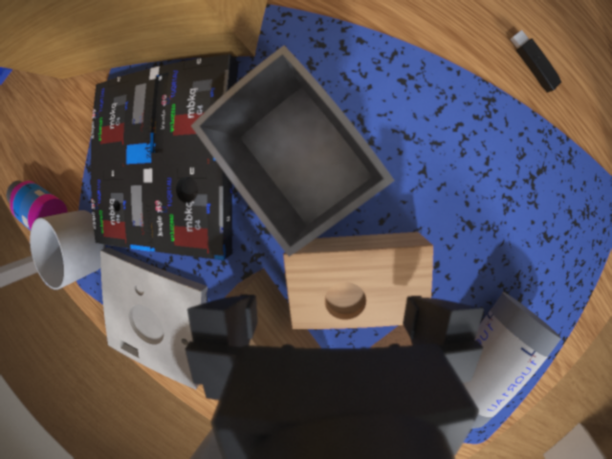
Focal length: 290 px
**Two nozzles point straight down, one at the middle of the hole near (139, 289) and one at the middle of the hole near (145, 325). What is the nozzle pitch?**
3.4 centimetres.

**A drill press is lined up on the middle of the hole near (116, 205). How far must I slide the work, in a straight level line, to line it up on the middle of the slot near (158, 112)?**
7.9 centimetres.

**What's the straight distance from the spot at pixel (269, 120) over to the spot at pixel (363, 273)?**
11.0 centimetres.

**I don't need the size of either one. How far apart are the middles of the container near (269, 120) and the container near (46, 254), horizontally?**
22.4 centimetres.

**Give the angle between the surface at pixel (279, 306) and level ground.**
90 degrees.

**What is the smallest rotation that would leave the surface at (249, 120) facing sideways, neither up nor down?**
0 degrees.

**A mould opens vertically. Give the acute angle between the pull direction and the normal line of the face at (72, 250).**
89 degrees.

